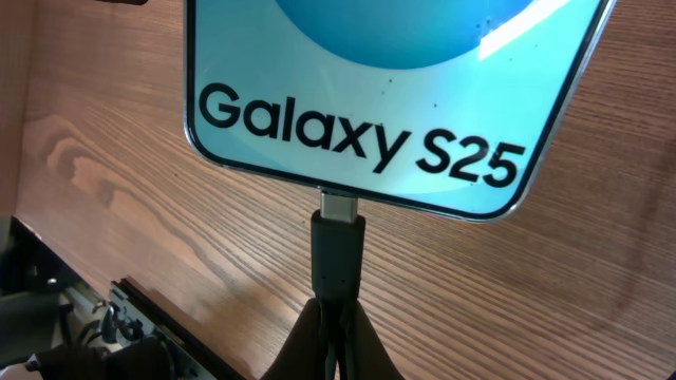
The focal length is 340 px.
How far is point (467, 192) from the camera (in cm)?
6.5
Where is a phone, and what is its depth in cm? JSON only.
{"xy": [386, 100], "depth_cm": 6.0}
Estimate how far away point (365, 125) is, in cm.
6.3
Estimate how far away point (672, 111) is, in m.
0.21
